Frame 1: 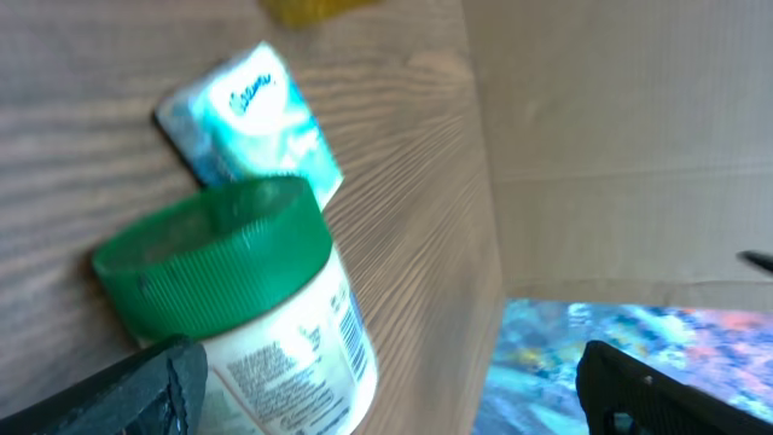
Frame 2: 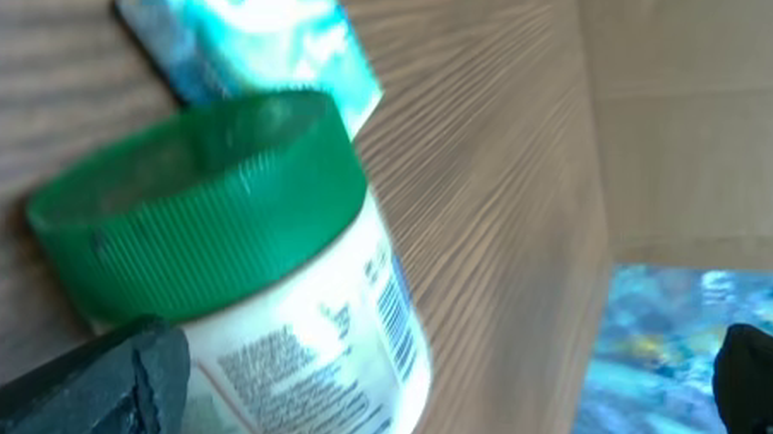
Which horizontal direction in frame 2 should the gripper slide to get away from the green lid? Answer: Right
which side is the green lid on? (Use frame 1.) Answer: Left
